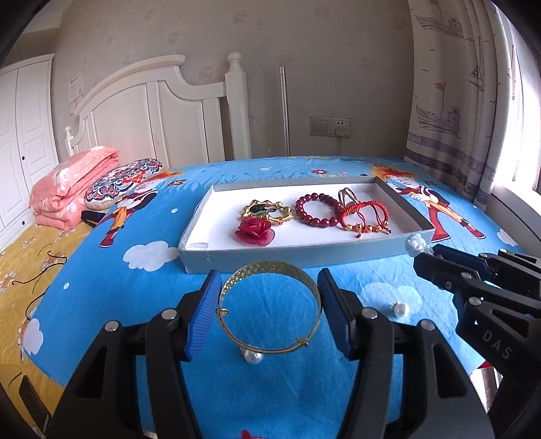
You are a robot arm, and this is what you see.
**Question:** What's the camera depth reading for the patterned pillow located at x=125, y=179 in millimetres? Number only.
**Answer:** 604

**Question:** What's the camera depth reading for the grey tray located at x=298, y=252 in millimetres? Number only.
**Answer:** 191

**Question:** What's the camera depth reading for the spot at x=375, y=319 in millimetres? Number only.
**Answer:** 69

